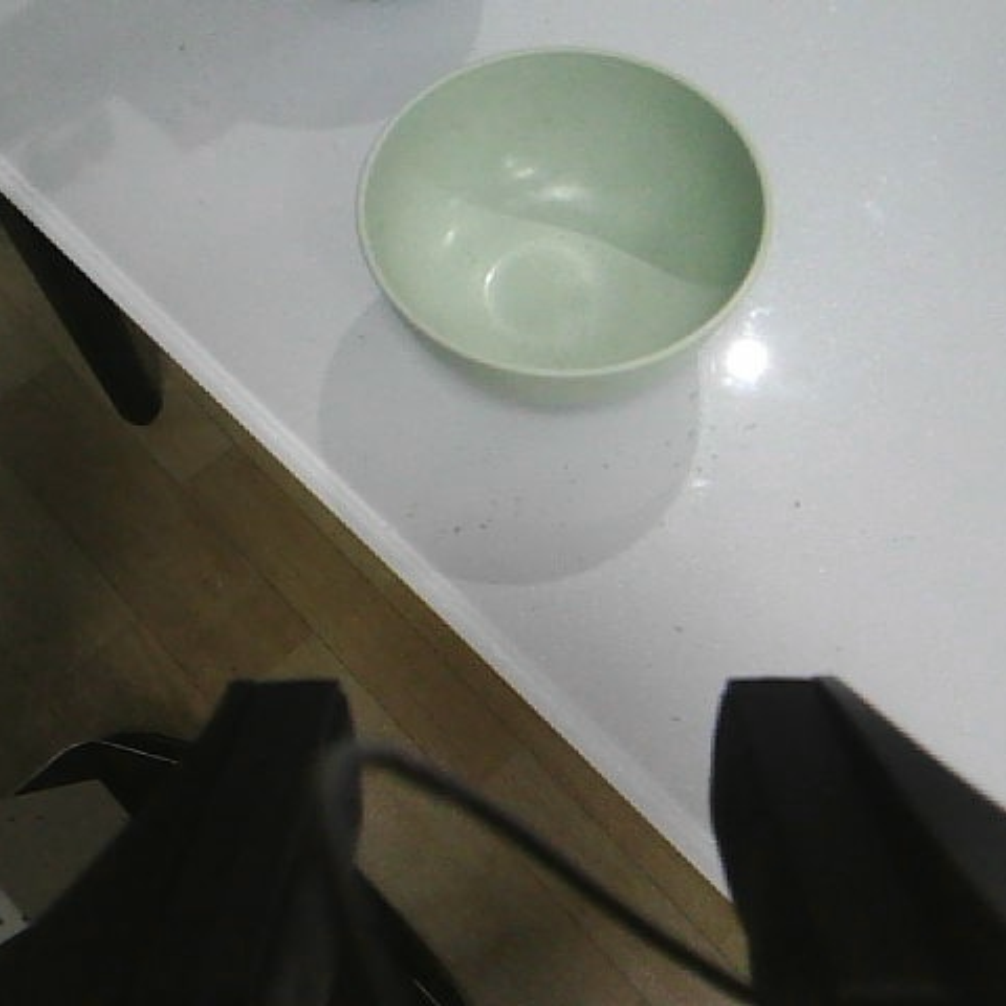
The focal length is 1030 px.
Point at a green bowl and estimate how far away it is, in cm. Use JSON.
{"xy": [562, 200], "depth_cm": 38.4}
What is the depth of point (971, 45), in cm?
43.9
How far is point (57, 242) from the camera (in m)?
0.405
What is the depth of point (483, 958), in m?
1.003
